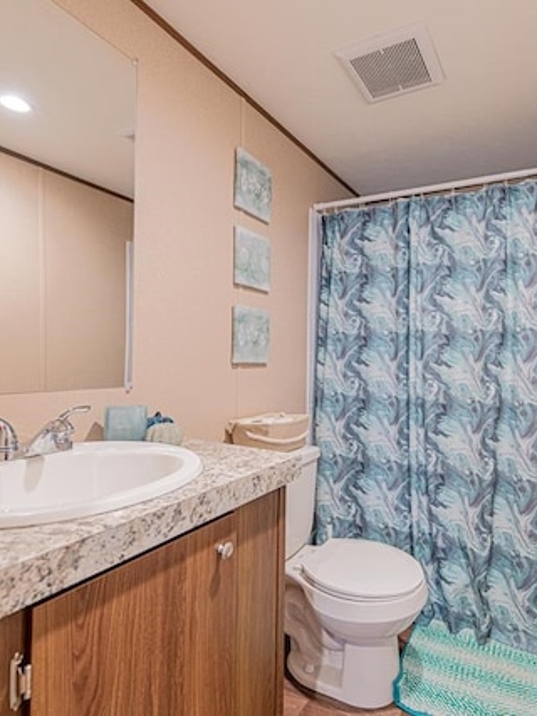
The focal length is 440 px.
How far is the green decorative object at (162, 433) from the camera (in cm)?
124.3
